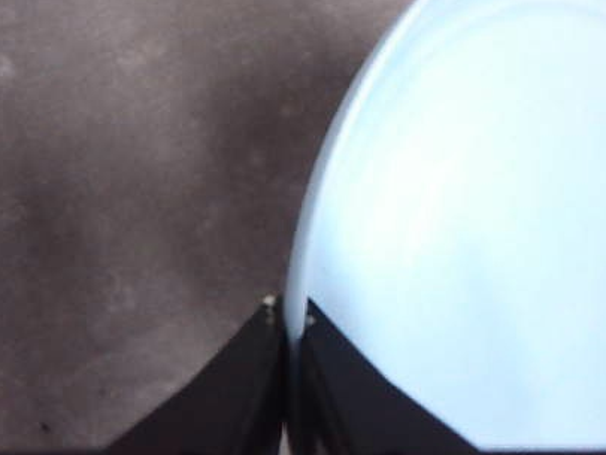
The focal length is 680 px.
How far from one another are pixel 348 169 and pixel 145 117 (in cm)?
26.3

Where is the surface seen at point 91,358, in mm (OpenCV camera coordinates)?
(-104, 65, 337)

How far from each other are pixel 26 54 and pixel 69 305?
0.154 m

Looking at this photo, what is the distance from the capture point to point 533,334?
0.183m

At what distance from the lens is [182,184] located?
0.377 m

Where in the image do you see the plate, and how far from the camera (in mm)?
(532, 214), 180 mm

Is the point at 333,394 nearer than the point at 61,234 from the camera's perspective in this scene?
Yes

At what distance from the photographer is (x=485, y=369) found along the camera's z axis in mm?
175

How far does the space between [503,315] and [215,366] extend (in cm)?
10.0

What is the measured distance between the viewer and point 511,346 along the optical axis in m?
0.179

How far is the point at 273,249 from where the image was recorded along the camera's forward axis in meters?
0.370

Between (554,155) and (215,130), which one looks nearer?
(554,155)

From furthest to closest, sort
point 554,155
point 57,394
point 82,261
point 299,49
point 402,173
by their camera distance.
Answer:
point 299,49 → point 82,261 → point 57,394 → point 554,155 → point 402,173

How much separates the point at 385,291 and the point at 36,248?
0.249 m

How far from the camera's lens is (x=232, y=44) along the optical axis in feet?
1.366

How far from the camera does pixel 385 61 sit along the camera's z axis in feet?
0.472

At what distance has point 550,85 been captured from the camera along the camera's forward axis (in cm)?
17.8

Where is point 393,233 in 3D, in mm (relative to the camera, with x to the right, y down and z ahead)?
(21, 1, 160)
